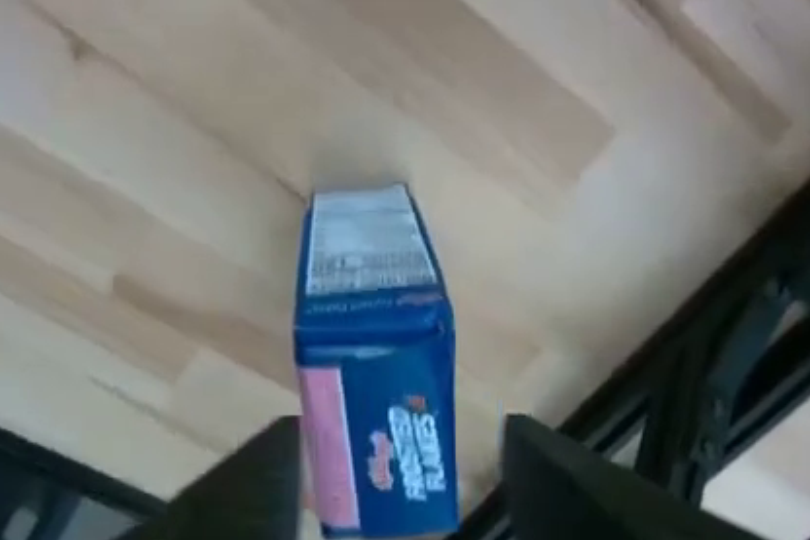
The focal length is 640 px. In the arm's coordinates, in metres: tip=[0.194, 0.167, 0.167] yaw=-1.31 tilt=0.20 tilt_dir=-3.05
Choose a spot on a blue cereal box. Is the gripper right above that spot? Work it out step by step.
Blue cereal box: pixel (372, 322)
Where the gripper would land: (410, 287)
Offset right in the picture ≈ -0.010 m
Offset up in the picture ≈ -0.005 m
Picture right, in the arm's axes = (cos(yaw), sin(yaw)) = (cos(-1.31), sin(-1.31)) = (0.258, -0.966)
Picture up, in the arm's axes = (-sin(yaw), cos(yaw)) = (0.966, 0.258)
Move = offset right × picture right + offset up × picture up = -0.010 × (0.258, -0.966) + (-0.005) × (0.966, 0.258) = (-0.007, 0.008) m
Goal = tip + move = (0.194, 0.167) + (-0.007, 0.008) = (0.187, 0.175) m
Distance to move = √((-0.007)² + 0.008²) = 0.011 m
Lined up (within 0.02 m)? 0.011 < 0.02, so yes
